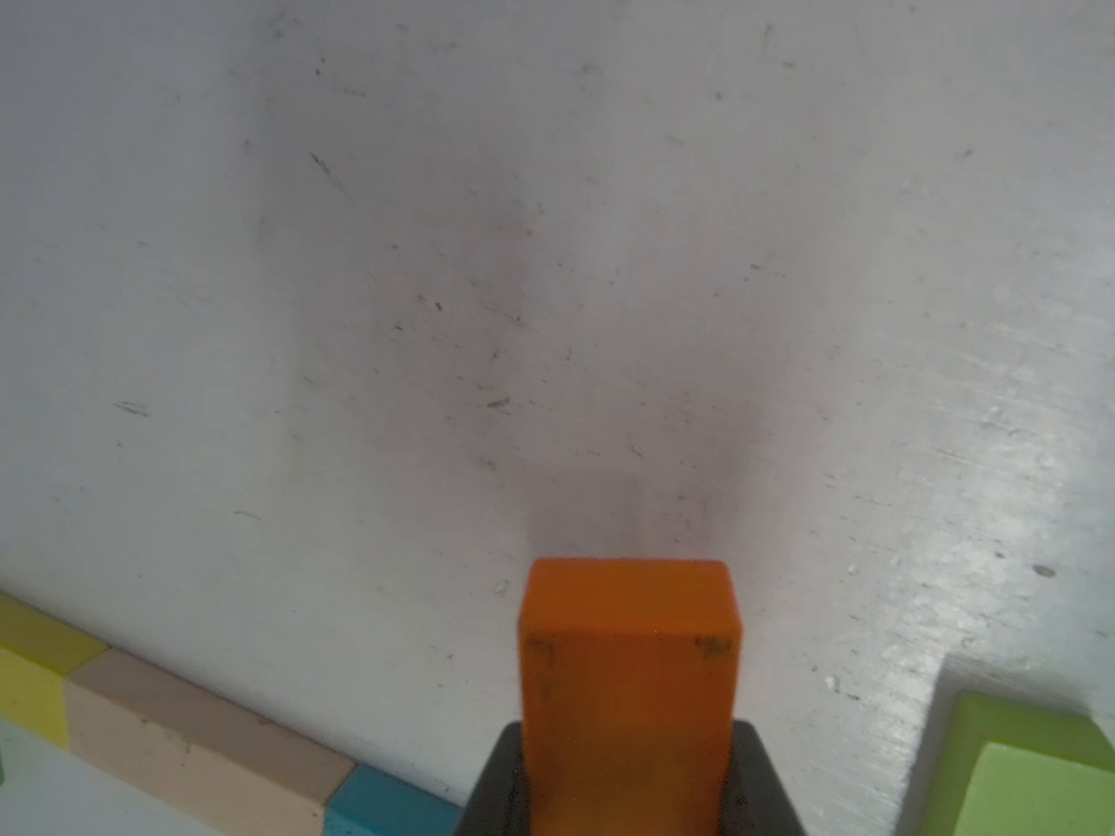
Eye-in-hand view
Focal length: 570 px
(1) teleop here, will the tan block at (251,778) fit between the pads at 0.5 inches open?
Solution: no
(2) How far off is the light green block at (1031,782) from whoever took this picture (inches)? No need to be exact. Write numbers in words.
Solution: four inches
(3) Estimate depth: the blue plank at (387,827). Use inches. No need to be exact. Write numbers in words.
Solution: six inches
